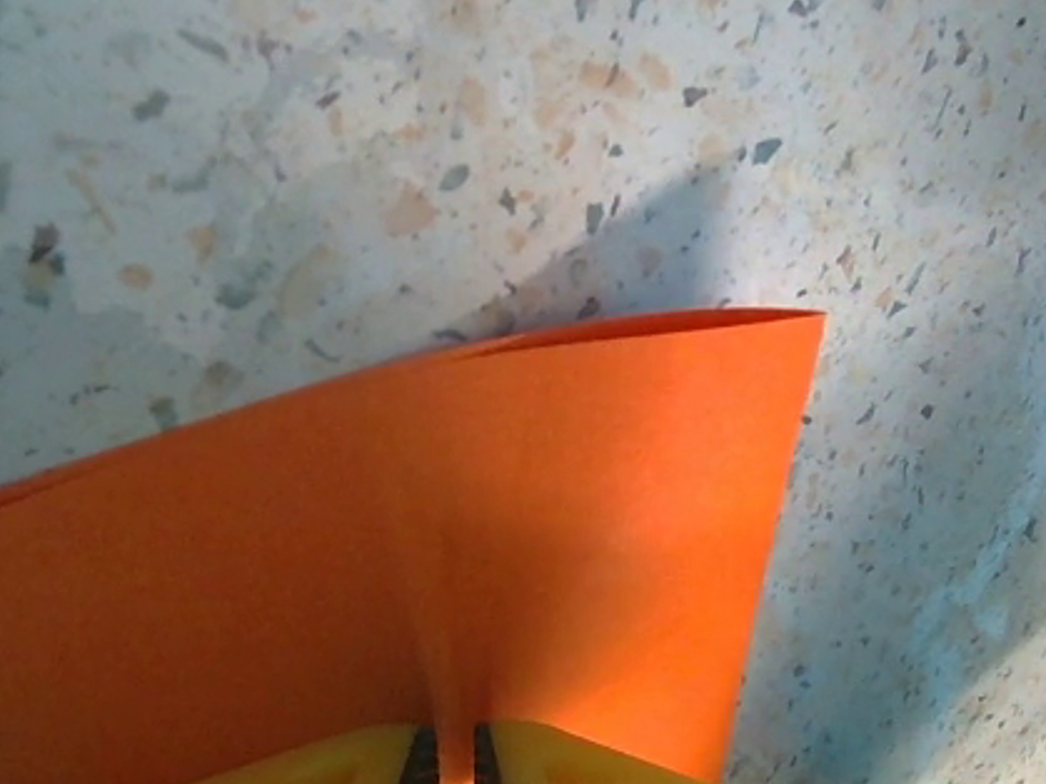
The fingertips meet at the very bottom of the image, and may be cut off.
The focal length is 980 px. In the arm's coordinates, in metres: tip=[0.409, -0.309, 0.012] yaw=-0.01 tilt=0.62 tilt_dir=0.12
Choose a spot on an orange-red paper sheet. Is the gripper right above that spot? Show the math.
Orange-red paper sheet: at (520, 525)
Going straight down, the gripper lands at: (443, 759)
Offset right in the image ≈ 0.009 m
Offset up in the image ≈ 0.023 m
Image right, in the arm's axes = (cos(yaw), sin(yaw)) = (cos(-0.01), sin(-0.01)) = (1.000, -0.010)
Image up, in the arm's axes = (-sin(yaw), cos(yaw)) = (0.010, 1.000)
Move = offset right · image right + offset up · image up = 0.009 · (1.000, -0.010) + 0.023 · (0.010, 1.000) = (0.009, 0.023) m
Goal = tip + move = (0.409, -0.309) + (0.009, 0.023) = (0.418, -0.286) m
Distance to move = √(0.009² + 0.023²) = 0.025 m
Lined up (within 0.02 m)? 0.025 ≥ 0.02, so no
